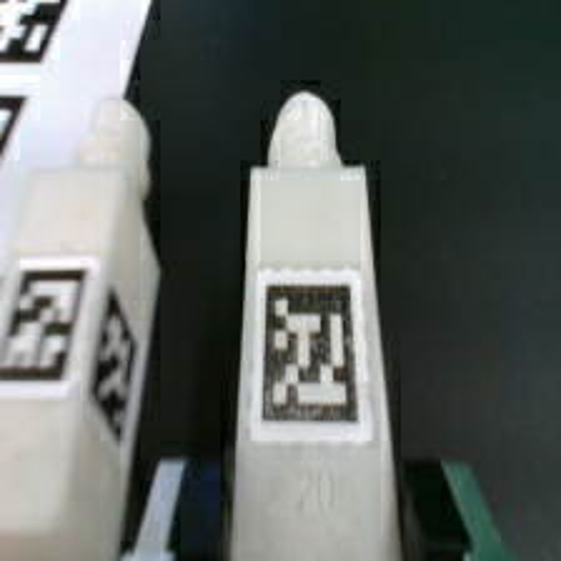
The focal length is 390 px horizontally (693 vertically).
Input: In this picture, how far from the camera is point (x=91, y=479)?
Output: It's 10.0 centimetres away.
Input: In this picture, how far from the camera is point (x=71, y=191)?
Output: It's 12.0 centimetres away.
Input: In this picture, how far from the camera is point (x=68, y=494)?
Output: It's 9.1 centimetres away.
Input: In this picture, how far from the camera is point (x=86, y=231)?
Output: It's 11.4 centimetres away.
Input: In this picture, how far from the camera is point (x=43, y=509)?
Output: It's 8.8 centimetres away.
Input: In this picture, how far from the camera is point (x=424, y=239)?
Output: It's 14.2 centimetres away.
